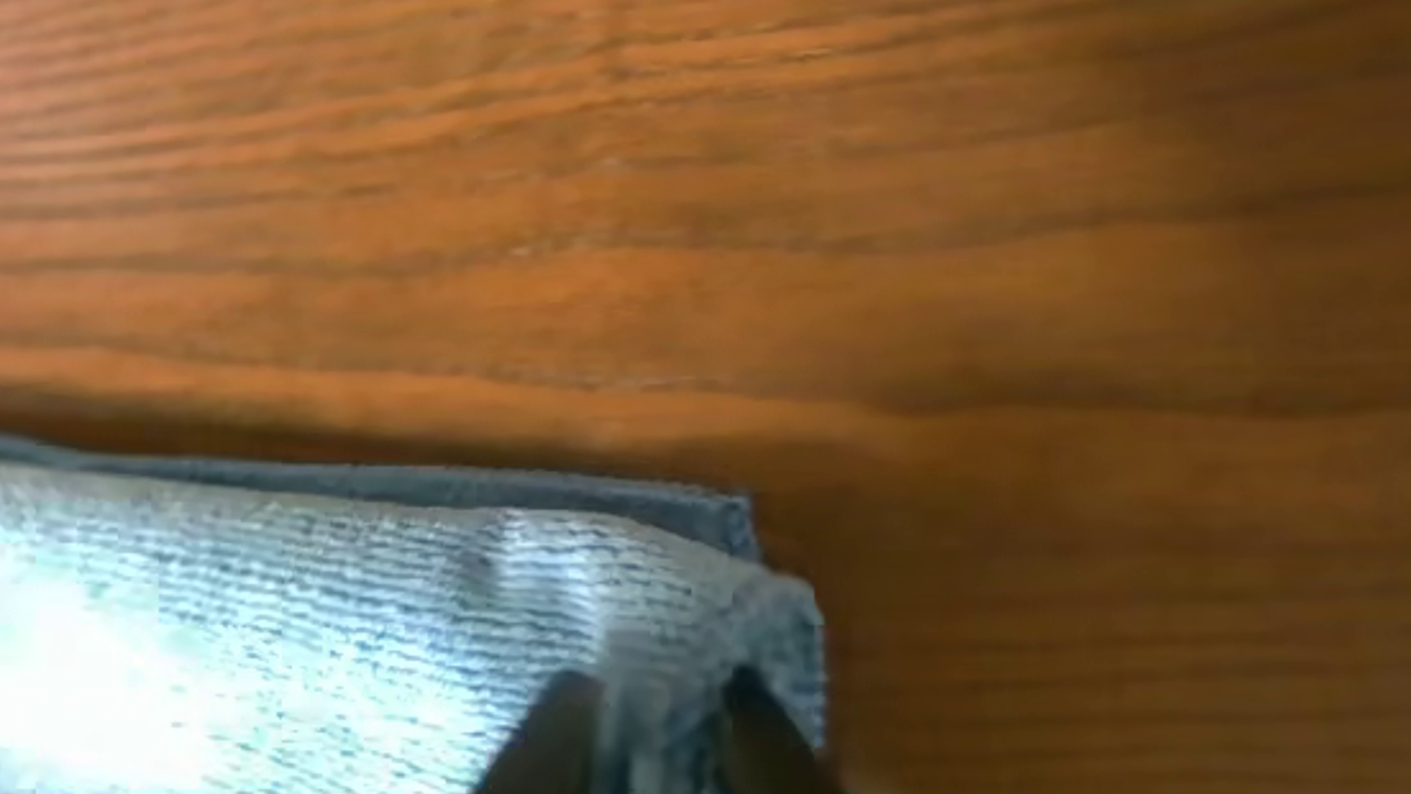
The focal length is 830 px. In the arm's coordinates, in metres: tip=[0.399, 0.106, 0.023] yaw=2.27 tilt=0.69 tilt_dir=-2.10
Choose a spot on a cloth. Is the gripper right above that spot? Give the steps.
Cloth: at (198, 664)
Where the gripper would land: (641, 732)
Offset right in the image ≈ -0.070 m
Offset up in the image ≈ 0.005 m
Image right, in the arm's axes = (cos(yaw), sin(yaw)) = (cos(2.27), sin(2.27)) = (-0.644, 0.765)
Image up, in the arm's axes = (-sin(yaw), cos(yaw)) = (-0.765, -0.644)
Move = offset right × image right + offset up × image up = -0.070 × (-0.644, 0.765) + 0.005 × (-0.765, -0.644) = (0.041, -0.057) m
New position = tip + move = (0.399, 0.106) + (0.041, -0.057) = (0.440, 0.049) m
Distance to move = √(0.041² + (-0.057)²) = 0.070 m
Lined up (within 0.02 m)? 0.070 ≥ 0.02, so no
